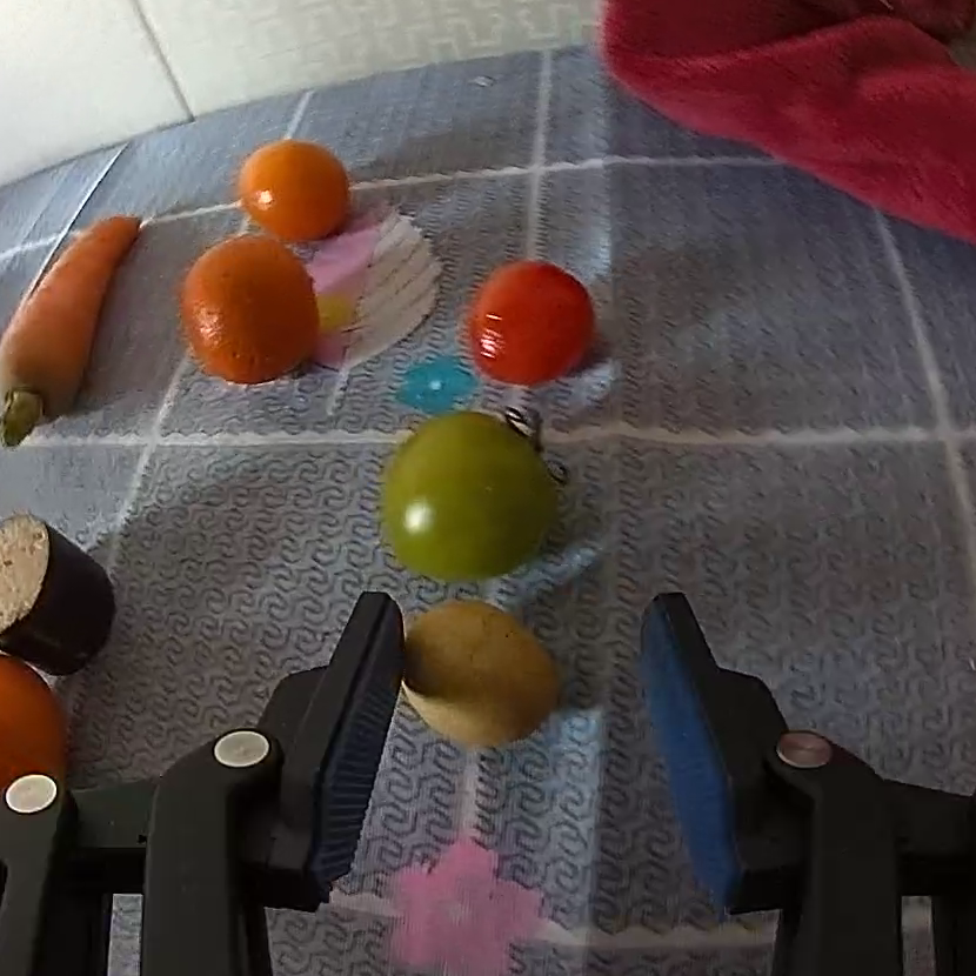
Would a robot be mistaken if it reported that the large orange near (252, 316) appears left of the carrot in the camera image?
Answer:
Yes
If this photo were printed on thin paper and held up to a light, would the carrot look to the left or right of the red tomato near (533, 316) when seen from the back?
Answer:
Right
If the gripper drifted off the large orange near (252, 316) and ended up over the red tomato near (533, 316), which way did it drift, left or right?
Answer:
Right
